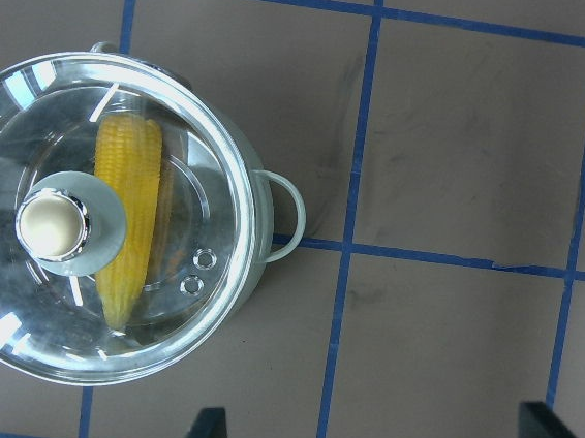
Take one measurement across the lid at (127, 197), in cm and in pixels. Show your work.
Actual size ≈ 22.9 cm
Edge pixels: (127, 58), (127, 379)
Apparent size = 379 - 58 = 321 px
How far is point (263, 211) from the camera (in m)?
0.366
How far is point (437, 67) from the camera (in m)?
0.480
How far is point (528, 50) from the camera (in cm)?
48.2
